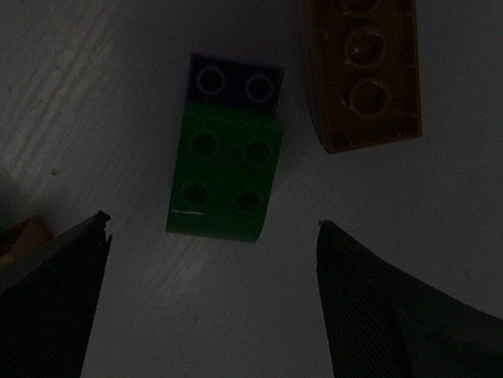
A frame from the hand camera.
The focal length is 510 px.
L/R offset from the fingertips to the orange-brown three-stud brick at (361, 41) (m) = 0.047 right
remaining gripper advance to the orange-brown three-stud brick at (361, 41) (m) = 0.051
